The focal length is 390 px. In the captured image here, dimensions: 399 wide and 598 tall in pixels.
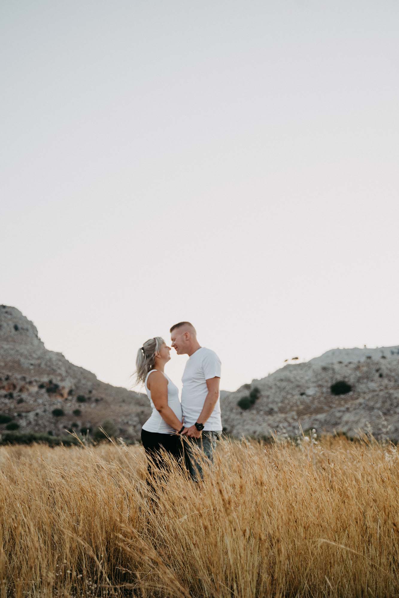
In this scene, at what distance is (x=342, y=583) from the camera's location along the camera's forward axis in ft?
7.02

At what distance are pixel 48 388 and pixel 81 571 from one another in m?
60.0

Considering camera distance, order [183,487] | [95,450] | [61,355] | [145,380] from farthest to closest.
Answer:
[61,355]
[95,450]
[145,380]
[183,487]

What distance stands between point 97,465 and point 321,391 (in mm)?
36137

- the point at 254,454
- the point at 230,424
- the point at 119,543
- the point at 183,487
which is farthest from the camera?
the point at 230,424

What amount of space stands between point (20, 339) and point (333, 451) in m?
75.6

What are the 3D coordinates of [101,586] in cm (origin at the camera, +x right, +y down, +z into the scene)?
(-58, 170, 229)

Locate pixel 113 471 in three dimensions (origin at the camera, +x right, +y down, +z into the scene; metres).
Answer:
(-0.90, 1.80, 4.04)

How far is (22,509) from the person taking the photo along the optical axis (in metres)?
3.19

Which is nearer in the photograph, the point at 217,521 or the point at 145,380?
the point at 217,521

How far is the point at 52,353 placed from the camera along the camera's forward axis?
7169 cm

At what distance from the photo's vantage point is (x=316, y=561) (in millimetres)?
2186

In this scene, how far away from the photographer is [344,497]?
2.63 metres

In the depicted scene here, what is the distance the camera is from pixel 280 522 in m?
2.26

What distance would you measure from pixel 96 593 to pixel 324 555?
131cm

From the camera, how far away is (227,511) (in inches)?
78.5

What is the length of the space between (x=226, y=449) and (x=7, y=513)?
6.57 feet

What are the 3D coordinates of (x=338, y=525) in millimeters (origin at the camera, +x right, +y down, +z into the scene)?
(852, 1390, 2375)

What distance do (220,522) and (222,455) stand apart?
3413 mm

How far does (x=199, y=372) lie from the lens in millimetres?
4203

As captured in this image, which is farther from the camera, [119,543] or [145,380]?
[145,380]

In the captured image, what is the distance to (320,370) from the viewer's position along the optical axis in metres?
41.4

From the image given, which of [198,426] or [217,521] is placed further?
[198,426]
